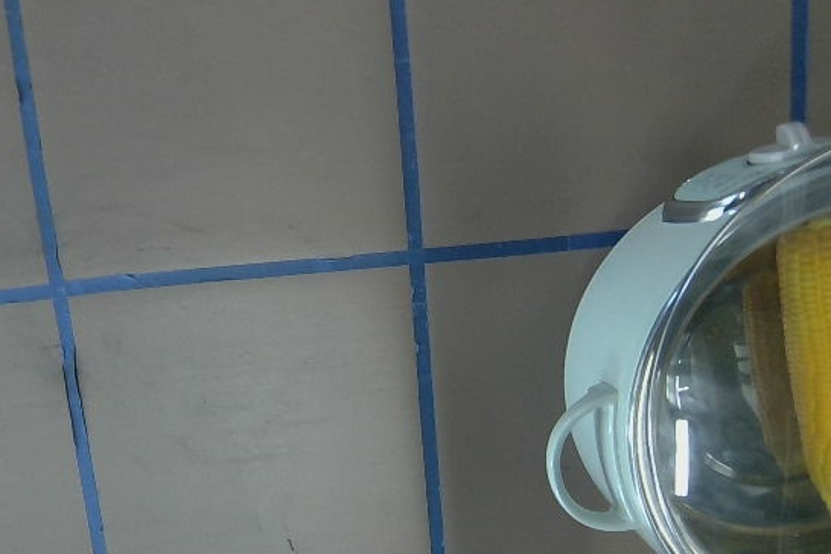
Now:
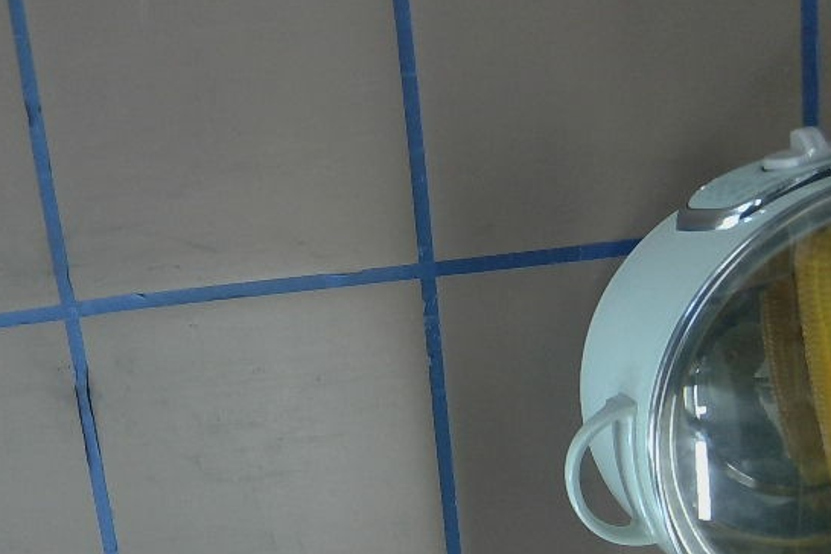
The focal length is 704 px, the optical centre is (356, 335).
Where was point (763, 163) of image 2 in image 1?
[748, 157]
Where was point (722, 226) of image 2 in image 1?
[706, 217]
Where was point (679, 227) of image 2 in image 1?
[665, 219]
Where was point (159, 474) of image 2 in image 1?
[145, 454]
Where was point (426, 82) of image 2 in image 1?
[419, 69]
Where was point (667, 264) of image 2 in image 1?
[652, 254]
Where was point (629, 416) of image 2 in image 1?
[610, 404]
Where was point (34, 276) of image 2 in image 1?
[23, 254]
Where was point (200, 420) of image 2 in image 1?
[187, 402]
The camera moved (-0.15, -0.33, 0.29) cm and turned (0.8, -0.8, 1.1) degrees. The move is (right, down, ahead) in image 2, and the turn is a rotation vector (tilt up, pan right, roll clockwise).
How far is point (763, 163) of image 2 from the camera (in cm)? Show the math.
Match in image 1: (748, 157)
Lens distortion: small
Without the rotation = (748, 157) rotated by (-0.8, 0.8, -1.1) degrees = (756, 158)
Disparity in x = 756 - 763 = -7 px, too small to triangulate
Depth by eye ≈ 35.7 cm
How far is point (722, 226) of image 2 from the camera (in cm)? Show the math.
Match in image 1: (706, 217)
Lens distortion: small
Without the rotation = (706, 217) rotated by (-0.8, 0.8, -1.1) degrees = (715, 219)
Disparity in x = 715 - 722 = -7 px, too small to triangulate
Depth by eye ≈ 33.7 cm
